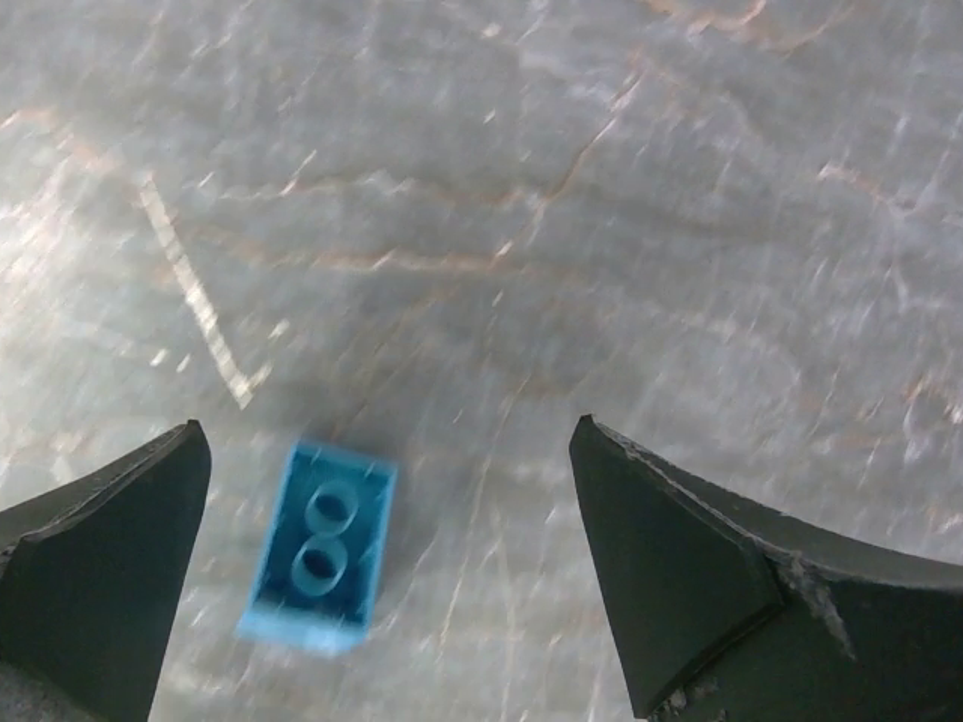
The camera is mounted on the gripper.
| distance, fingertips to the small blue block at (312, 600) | 5.3 centimeters |
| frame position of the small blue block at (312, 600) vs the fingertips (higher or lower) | lower |
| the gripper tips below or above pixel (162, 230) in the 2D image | below |
